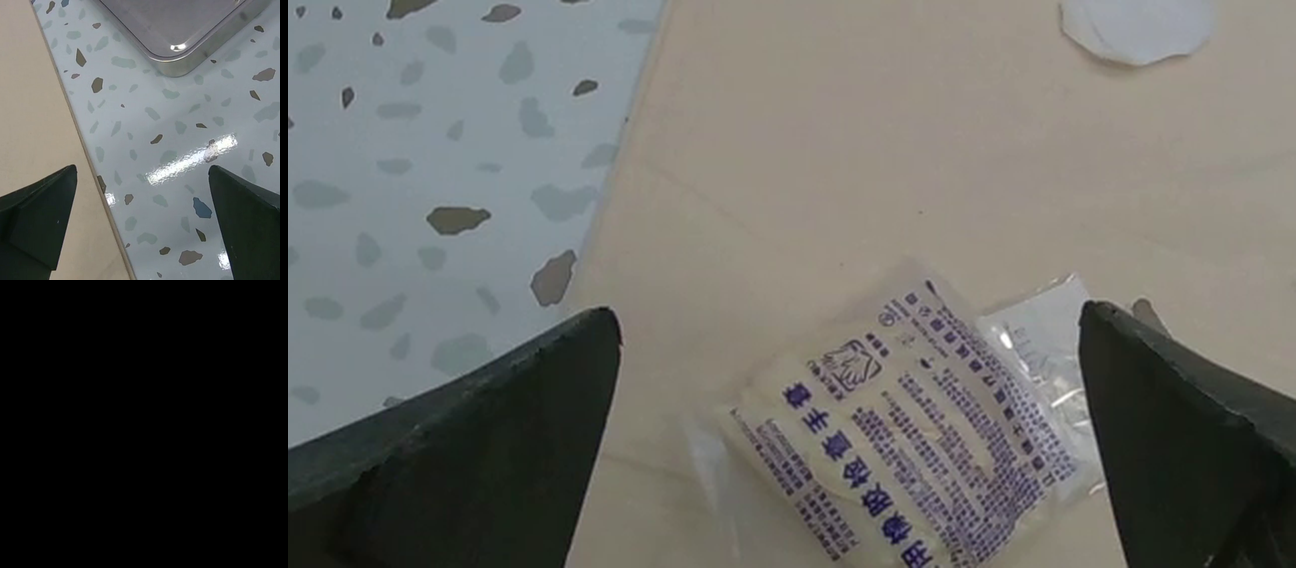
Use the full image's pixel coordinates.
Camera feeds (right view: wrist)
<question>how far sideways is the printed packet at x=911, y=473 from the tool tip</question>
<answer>13 mm right</answer>
